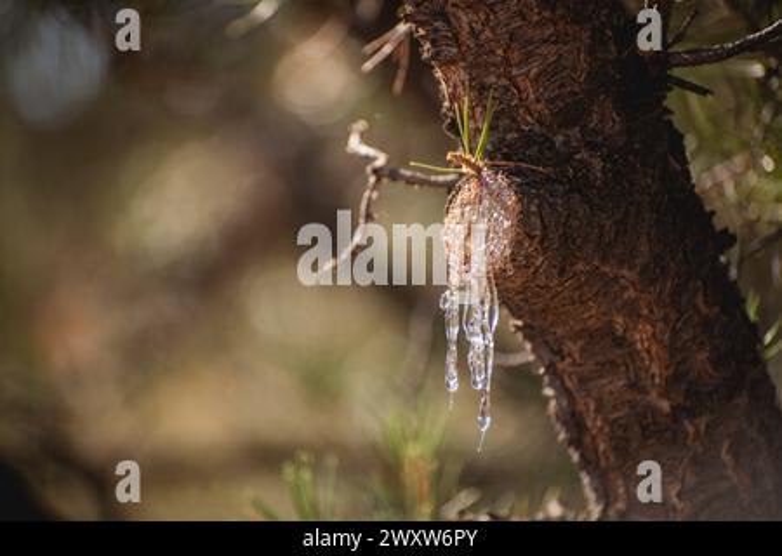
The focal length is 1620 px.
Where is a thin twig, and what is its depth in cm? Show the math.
Location: (374, 185)
Edge pixels: (325, 273), (386, 155)
Size in pixels = √((386 - 325)² + (273 - 155)²) = 133 px
True size ≈ 6.4 cm
Depth = focal length × true size / size in pixels = 1620 × 6.4 / 133 = 78.0 cm
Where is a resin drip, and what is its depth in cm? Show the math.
Location: (477, 280)
Edge pixels: (480, 447), (483, 169)
Size in pixels = √((483 - 480)² + (447 - 169)²) = 278 px
True size ≈ 11.7 cm
Depth = focal length × true size / size in pixels = 1620 × 11.7 / 278 = 68.2 cm
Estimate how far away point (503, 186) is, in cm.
67.3
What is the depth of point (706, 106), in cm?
98.5
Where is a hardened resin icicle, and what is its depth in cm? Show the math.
Location: (489, 362)
Edge pixels: (480, 450), (492, 278)
Size in pixels = √((492 - 480)² + (450 - 278)²) = 172 px
True size ≈ 7.7 cm
Depth = focal length × true size / size in pixels = 1620 × 7.7 / 172 = 72.5 cm
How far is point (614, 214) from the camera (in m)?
0.709
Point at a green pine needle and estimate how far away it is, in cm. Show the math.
Location: (485, 131)
Edge pixels: (478, 160), (490, 94)
Size in pixels = √((490 - 478)² + (160 - 94)²) = 67 px
True size ≈ 2.8 cm
Depth = focal length × true size / size in pixels = 1620 × 2.8 / 67 = 67.7 cm
